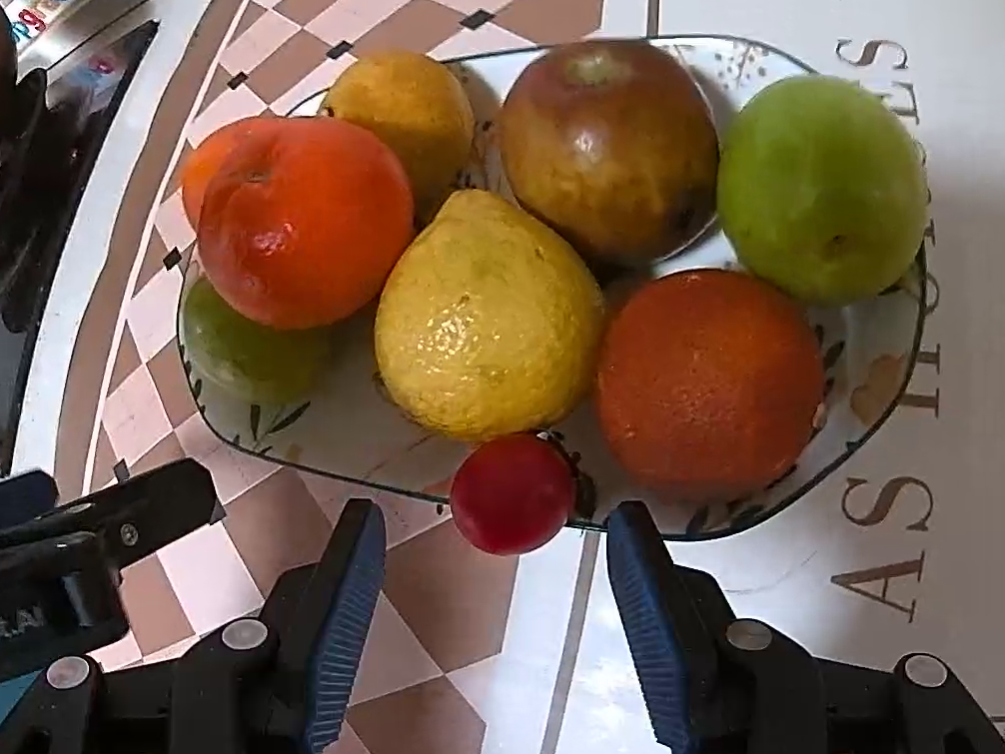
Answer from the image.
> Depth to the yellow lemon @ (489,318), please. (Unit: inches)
Its depth is about 5.5 in.
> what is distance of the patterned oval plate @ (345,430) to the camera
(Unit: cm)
Somewhere near 20.8 cm.
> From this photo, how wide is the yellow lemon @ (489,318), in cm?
I'd say 5.6 cm.
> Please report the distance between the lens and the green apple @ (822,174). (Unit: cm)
11.2 cm or so.
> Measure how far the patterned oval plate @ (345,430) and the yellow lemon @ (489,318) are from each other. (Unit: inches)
Best guess: 3.6 in.
